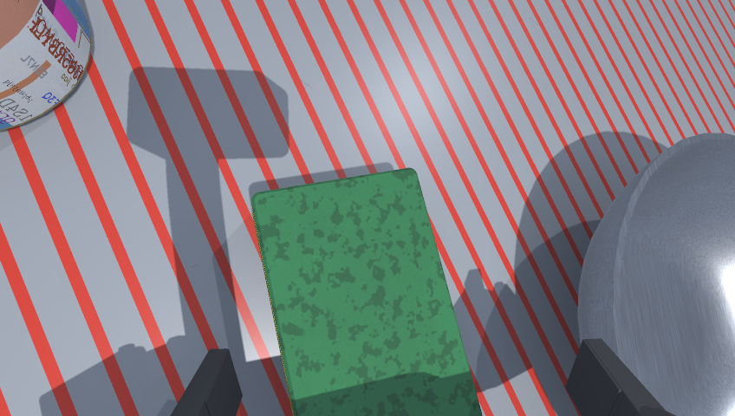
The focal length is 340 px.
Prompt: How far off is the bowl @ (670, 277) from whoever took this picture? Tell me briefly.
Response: 19.5 centimetres or so.

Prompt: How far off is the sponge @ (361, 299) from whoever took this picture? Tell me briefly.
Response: 11.7 centimetres or so.

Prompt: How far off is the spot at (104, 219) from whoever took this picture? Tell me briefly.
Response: 12.2 centimetres or so.

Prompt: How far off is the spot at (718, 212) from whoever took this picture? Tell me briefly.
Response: 18.9 centimetres or so.

